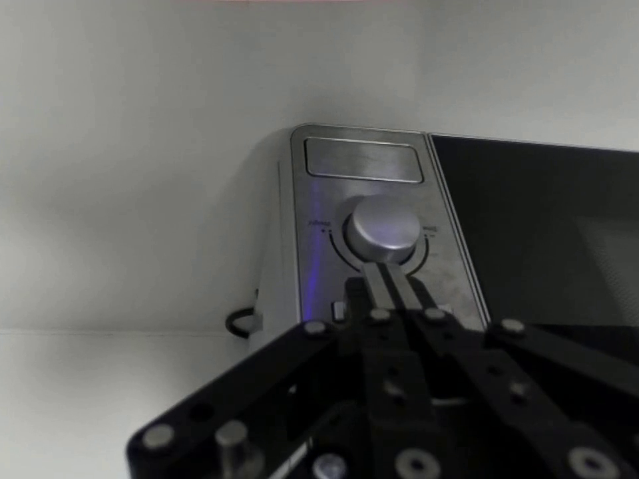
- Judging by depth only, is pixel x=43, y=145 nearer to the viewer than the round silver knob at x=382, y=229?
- nope
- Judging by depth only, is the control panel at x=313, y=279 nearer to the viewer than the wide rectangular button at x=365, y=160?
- yep
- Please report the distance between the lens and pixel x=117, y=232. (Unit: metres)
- 0.319 metres
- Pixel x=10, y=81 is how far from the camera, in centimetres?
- 21.7 centimetres
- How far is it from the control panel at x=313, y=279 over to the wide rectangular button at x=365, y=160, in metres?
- 0.078 metres
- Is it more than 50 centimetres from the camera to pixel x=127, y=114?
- nope
